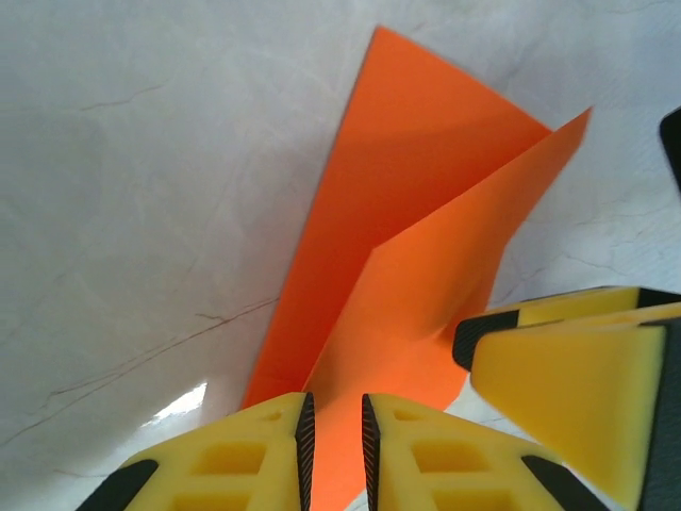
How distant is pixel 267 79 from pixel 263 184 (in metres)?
0.025

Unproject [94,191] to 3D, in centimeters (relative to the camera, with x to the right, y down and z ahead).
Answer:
(-4.8, -1.3, 8.2)

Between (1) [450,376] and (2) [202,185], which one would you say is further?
(1) [450,376]

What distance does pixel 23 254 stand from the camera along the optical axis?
0.077 m

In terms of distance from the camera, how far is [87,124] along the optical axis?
0.080 meters

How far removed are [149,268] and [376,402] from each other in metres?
0.056

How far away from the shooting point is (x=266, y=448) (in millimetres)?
69

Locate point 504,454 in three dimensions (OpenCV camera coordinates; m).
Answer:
(0.026, 0.031, 0.064)

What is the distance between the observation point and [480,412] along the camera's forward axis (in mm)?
181

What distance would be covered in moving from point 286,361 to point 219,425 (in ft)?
0.136

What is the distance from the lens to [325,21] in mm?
106

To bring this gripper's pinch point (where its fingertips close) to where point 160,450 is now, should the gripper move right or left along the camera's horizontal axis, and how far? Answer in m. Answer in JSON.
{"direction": "left", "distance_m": 0.029}

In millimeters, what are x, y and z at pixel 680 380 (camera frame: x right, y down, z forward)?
(66, 24, 79)

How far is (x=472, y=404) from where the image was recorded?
176mm

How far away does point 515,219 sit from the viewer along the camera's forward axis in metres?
0.170

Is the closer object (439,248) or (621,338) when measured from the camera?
(621,338)

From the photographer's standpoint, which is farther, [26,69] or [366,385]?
[366,385]

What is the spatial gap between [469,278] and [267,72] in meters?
0.102

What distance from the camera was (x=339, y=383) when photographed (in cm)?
12.2

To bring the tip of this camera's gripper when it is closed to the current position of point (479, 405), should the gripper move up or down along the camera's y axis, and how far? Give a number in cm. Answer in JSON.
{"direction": "down", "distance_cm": 2.9}

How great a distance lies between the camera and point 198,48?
89mm

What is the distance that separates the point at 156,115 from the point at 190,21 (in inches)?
0.84

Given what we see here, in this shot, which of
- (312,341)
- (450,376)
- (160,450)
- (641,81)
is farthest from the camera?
(641,81)

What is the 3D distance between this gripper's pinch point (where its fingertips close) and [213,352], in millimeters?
34

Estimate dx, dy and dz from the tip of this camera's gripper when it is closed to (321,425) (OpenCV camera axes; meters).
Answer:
(-0.004, 0.014, 0.029)

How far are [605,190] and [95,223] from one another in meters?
0.236

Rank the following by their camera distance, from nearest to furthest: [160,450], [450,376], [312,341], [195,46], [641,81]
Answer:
[160,450] < [195,46] < [312,341] < [450,376] < [641,81]
